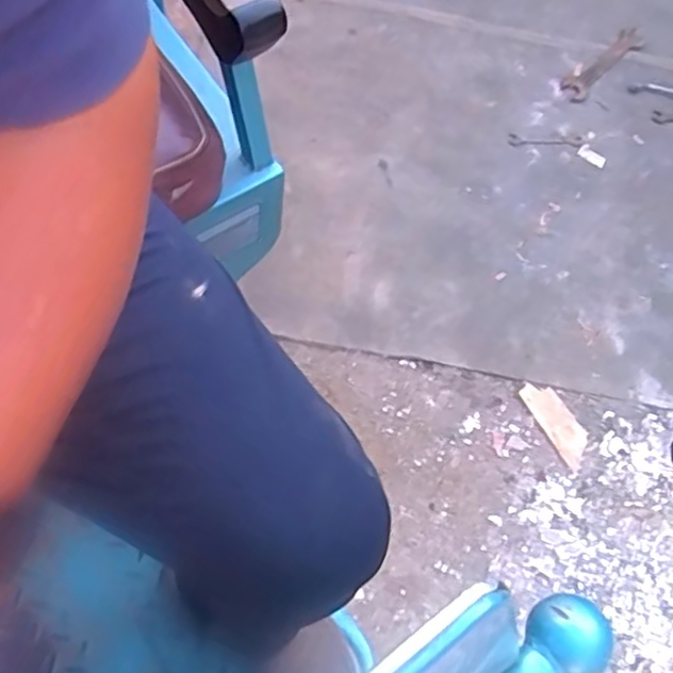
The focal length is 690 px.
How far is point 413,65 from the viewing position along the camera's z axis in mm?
1413

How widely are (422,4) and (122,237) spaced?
1444 millimetres

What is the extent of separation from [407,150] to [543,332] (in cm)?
44.3

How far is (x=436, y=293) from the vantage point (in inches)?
48.67

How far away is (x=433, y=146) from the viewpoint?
4.439 feet

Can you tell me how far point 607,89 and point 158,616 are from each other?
4.218 ft

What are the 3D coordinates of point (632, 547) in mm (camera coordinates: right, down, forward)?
(464, 332, 1089)

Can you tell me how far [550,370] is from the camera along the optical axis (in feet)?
3.867

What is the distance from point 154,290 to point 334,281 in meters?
0.834

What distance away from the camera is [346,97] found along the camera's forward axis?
1.371 metres

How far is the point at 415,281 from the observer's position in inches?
48.81

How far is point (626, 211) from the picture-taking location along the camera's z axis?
1.309 m

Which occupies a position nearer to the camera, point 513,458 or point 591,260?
point 513,458

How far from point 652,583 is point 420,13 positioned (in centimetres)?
118.8

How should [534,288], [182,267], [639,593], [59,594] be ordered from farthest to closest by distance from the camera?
[534,288]
[639,593]
[59,594]
[182,267]

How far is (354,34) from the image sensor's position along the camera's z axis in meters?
1.408

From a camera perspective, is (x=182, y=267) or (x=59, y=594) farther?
(x=59, y=594)

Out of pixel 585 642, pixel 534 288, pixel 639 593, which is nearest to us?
pixel 585 642

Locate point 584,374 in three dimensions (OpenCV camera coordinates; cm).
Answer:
(42.4, 6.5, 118.7)

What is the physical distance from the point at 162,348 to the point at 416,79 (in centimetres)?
119.8

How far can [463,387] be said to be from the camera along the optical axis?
117.3cm

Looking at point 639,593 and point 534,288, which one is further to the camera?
point 534,288

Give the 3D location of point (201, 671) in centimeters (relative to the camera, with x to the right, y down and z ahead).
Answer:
(-14.5, 36.0, 74.5)
